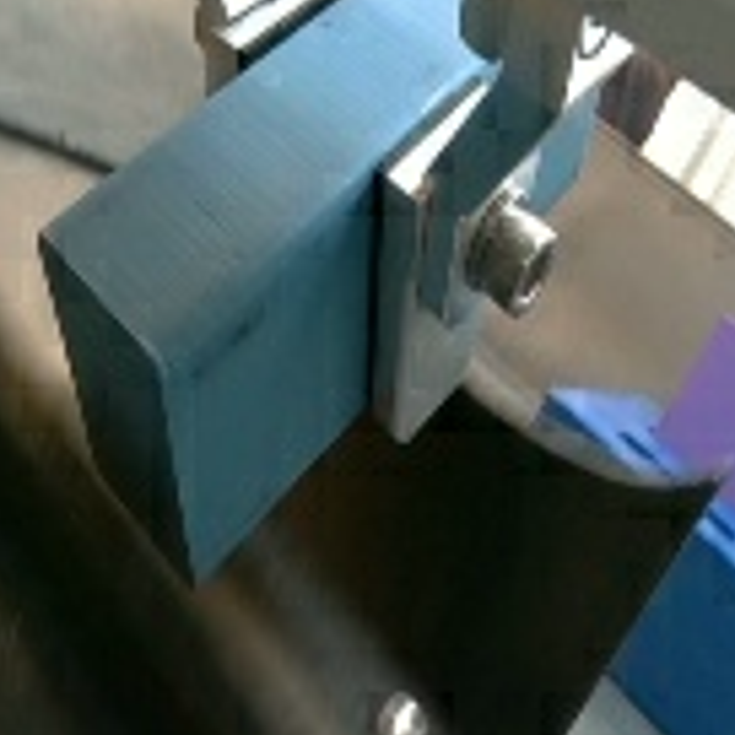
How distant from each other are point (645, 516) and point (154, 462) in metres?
0.102

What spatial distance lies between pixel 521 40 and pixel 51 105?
0.902 ft

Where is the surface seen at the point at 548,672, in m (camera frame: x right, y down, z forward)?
(0.038, 0.048, 0.175)

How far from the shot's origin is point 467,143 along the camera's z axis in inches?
4.47

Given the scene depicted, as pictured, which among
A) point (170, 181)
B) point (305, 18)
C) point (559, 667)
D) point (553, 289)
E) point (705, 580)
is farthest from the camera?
point (553, 289)

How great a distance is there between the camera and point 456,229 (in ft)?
0.357

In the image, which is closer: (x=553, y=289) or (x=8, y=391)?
(x=8, y=391)

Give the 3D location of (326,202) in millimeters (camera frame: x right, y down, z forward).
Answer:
(-5, -15, 107)

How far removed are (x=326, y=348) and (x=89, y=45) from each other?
287 millimetres

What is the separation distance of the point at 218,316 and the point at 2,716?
62mm

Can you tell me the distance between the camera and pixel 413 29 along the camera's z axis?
125 mm

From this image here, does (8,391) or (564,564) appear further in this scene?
(564,564)

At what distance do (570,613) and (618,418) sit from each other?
0.640 ft

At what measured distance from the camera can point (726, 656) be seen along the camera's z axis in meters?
0.280

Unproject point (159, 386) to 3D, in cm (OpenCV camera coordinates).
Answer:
(-2.4, 0.2, 9.7)

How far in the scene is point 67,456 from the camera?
117 millimetres

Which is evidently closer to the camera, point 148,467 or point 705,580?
point 148,467

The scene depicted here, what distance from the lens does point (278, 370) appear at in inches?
4.38

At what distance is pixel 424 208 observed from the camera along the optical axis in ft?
0.354

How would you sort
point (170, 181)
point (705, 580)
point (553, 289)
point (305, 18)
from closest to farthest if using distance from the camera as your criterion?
point (170, 181) → point (305, 18) → point (705, 580) → point (553, 289)

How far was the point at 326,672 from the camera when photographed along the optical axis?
0.173m

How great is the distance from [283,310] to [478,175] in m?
0.028

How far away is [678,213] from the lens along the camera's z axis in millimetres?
606
